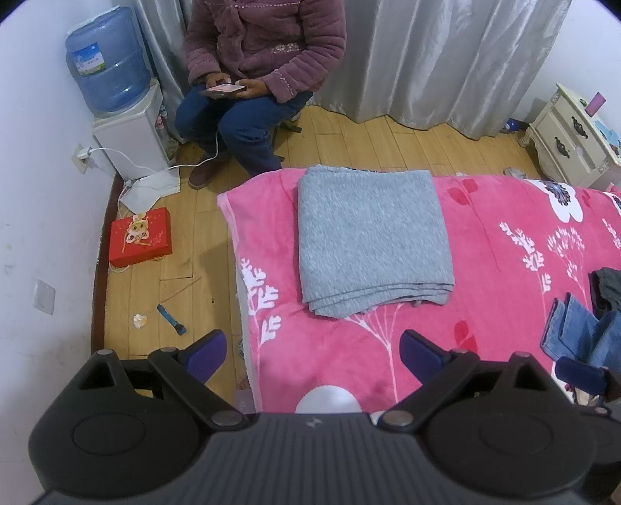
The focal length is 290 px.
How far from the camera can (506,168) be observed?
1.231 metres

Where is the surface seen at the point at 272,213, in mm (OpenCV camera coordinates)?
(-65, -87, 478)

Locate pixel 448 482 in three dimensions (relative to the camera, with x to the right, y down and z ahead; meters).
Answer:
(0.025, 0.039, 0.037)

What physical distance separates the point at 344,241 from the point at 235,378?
63.5cm

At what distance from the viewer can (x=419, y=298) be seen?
422 millimetres

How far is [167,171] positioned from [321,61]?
76.7 centimetres

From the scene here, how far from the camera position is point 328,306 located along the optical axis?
15.78 inches

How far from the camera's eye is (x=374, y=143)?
122.6 cm

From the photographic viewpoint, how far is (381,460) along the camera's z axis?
0.046 m

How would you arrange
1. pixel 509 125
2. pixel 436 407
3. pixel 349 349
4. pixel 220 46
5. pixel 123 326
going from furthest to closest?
pixel 509 125
pixel 123 326
pixel 220 46
pixel 349 349
pixel 436 407

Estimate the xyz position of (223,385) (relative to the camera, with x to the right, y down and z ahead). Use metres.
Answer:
(-0.275, 0.378, 0.826)

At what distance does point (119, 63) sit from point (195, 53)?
0.261 meters

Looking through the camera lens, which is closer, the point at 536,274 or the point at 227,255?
the point at 536,274

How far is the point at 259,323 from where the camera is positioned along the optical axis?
0.431m

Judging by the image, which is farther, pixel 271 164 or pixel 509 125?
pixel 509 125

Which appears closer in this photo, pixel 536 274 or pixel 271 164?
pixel 536 274

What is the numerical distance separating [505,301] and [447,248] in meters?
0.181

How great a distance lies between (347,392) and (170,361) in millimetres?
356

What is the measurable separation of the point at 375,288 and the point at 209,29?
90.0cm

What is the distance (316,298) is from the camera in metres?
0.399

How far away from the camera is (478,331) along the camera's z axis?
0.438 metres

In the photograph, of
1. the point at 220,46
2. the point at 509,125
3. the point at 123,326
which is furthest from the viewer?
the point at 509,125

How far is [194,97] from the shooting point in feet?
2.337
